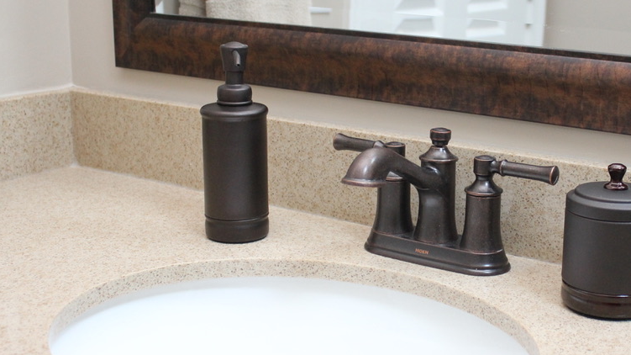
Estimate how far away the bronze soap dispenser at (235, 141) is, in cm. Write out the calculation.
Edges: (235, 41), (233, 242)
Actual span ≈ 24.1 cm
Span in the image = √((235 - 233)² + (242 - 41)²) = 201 px
Focal length ≈ 880 px
Depth = focal length · actual span / span in the image = 880 · 24.1 / 201 = 105.5 cm
